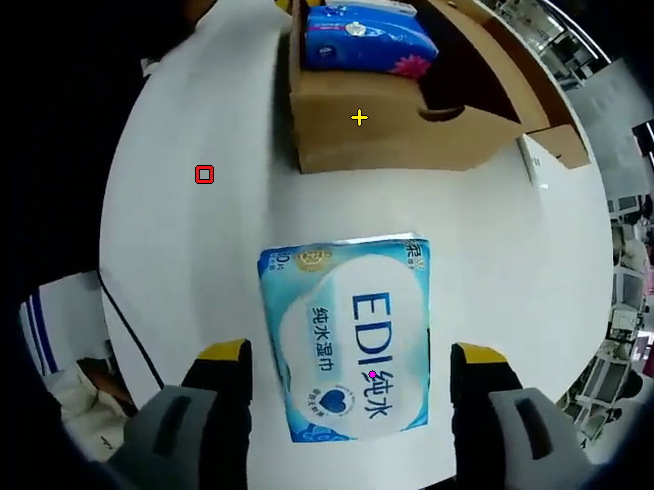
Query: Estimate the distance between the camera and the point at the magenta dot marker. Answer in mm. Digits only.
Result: 93
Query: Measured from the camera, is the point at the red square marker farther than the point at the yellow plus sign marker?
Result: Yes
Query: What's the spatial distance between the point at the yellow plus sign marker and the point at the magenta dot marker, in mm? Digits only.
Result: 128
